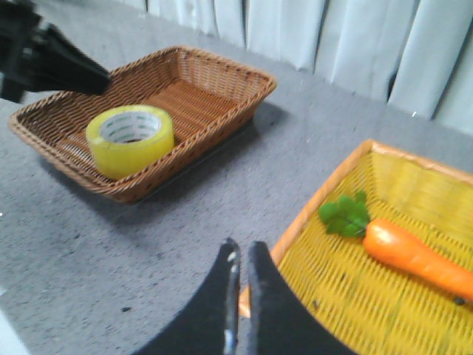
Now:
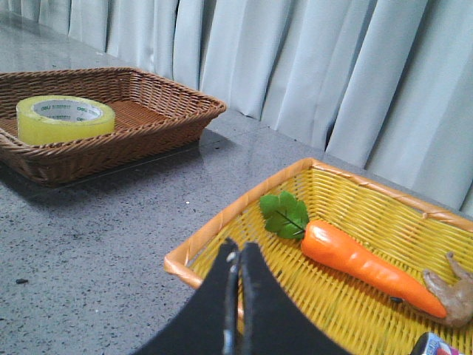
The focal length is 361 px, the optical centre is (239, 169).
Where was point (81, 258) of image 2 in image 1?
[168, 279]
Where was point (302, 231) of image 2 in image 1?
[363, 230]
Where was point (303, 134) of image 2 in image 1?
[362, 86]
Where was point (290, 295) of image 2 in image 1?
[355, 298]
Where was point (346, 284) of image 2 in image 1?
[409, 280]
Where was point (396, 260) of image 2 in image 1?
[463, 244]
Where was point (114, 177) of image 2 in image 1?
[181, 182]
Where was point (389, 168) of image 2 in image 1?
[460, 115]
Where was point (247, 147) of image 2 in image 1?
[302, 116]
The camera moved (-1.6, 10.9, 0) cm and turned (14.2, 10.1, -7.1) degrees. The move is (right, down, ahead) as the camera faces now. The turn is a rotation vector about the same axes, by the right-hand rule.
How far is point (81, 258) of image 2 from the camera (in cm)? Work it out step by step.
Same point in image 1: (168, 279)
Lens distortion: small
Corrected for the turn = (168, 279) rotated by (-14.2, -10.1, 7.1) degrees = (64, 381)
Parallax in y = 381 - 258 = 123 px
Pixels from centre = 381 - 169 = 212 px
Depth = (focal length * move down - pixels from centre * move ahead) / parallax = (361 * 10.9 - 212 * 0) / 123 = (3934.9 - 0) / 123 = 3934.9 / 123 = 32.0 cm
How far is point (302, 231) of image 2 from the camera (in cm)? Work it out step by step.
Same point in image 1: (363, 230)
Lens distortion: small
Corrected for the turn = (363, 230) rotated by (-14.2, -10.1, 7.1) degrees = (288, 335)
Parallax in y = 335 - 231 = 104 px
Pixels from centre = 335 - 169 = 166 px
Depth = (focal length * move down - pixels from centre * move ahead) / parallax = (361 * 10.9 - 166 * 0) / 104 = (3934.9 - 0) / 104 = 3934.9 / 104 = 37.8 cm
